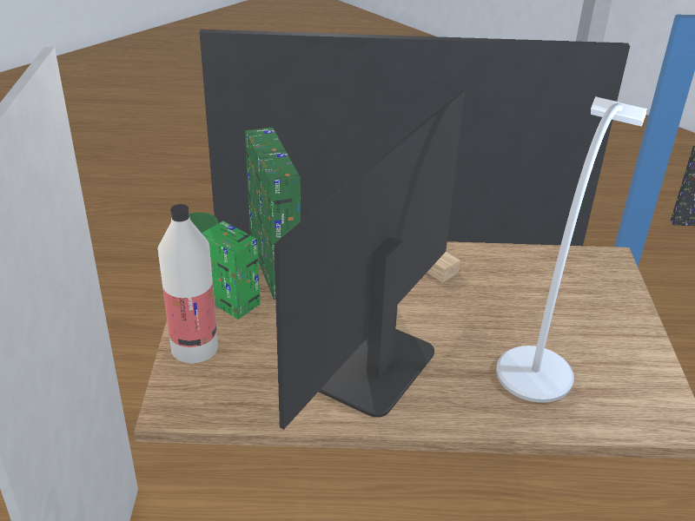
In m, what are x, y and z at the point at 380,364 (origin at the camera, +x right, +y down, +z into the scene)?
(0.060, 0.186, 1.511)

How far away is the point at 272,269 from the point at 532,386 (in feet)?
1.802

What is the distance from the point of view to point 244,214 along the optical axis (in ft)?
7.428

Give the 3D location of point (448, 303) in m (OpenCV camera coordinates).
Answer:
(0.207, 0.088, 1.716)

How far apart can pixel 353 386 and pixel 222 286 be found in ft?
1.102

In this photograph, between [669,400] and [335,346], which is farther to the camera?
[669,400]

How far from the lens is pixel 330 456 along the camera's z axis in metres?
2.568

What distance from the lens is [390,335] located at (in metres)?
1.504

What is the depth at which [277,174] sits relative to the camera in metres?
1.562

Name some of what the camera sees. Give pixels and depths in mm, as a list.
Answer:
- monitor [361, 273]: 1365 mm

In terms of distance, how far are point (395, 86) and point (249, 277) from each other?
68.2 centimetres

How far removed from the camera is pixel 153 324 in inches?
119.60

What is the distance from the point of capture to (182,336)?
151.7cm

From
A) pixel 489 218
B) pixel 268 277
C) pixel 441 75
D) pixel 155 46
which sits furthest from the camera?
pixel 155 46

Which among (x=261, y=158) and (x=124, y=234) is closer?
(x=261, y=158)

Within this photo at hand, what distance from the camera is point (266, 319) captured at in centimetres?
166.0

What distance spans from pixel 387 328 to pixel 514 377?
253 millimetres

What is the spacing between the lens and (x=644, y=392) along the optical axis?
152.6cm
